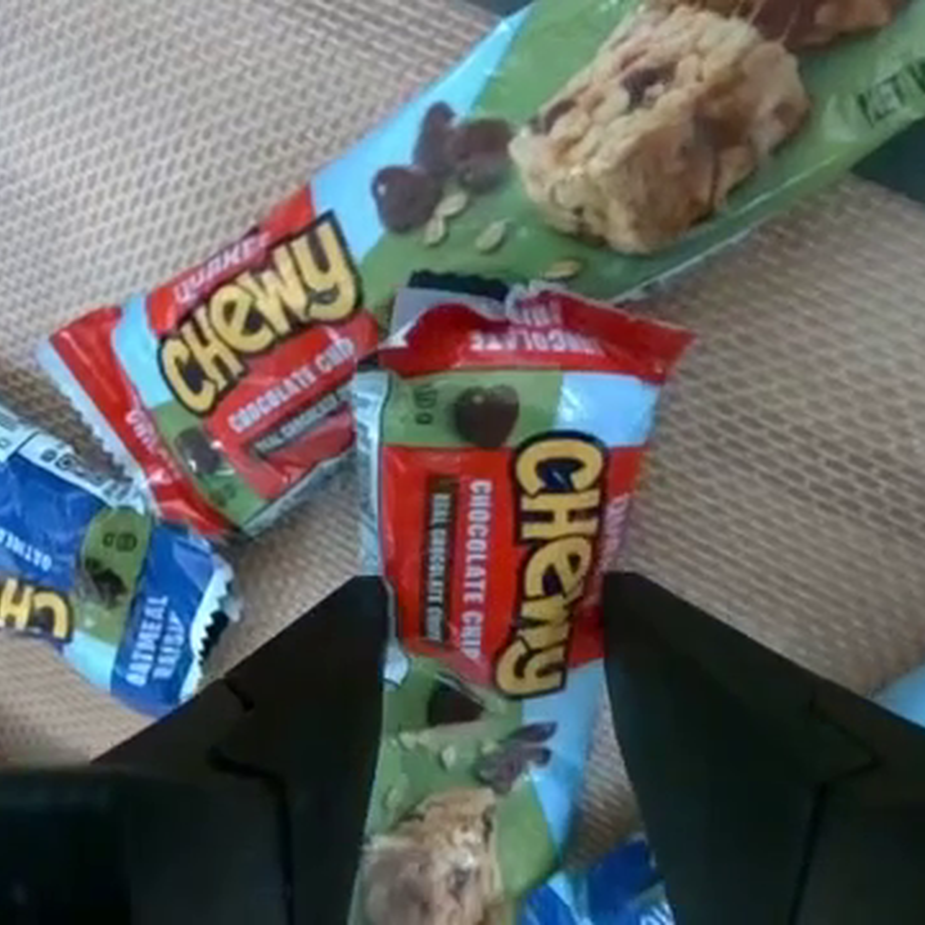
<question>From the fingertips, how would one move along the gripper's axes to arrive at the red-and-green Chewy bar at (502, 556)?</question>
<answer>Left: 0.001 metres; up: 0.011 metres; back: 0.005 metres.</answer>
